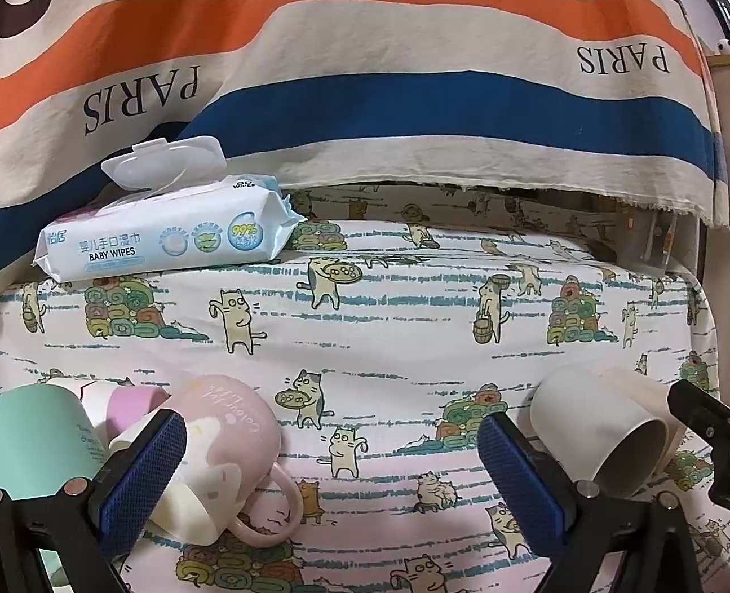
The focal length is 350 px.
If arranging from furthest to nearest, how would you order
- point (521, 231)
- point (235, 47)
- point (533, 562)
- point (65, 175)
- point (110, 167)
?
1. point (521, 231)
2. point (235, 47)
3. point (110, 167)
4. point (65, 175)
5. point (533, 562)

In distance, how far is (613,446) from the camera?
0.525ft

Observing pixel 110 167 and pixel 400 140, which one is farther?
pixel 400 140

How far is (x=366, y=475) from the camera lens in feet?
0.771

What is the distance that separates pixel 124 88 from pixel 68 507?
0.940 ft

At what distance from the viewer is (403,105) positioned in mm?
278

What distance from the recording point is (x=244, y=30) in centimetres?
22.6

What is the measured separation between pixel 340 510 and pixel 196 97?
0.360 metres

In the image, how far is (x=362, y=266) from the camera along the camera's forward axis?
0.814 ft

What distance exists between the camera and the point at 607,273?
0.295 m

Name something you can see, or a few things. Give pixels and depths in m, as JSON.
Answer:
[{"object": "pink mug", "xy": [233, 443], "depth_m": 0.167}]

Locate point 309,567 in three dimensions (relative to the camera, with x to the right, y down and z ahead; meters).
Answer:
(-0.027, 0.153, 0.150)

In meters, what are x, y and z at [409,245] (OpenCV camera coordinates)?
(0.043, -0.049, 0.327)

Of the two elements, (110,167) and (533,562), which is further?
(110,167)

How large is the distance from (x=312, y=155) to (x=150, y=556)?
34.3 centimetres

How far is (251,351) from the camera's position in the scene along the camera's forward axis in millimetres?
246

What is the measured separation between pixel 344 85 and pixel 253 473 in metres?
0.307

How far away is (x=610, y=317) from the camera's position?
0.962 feet
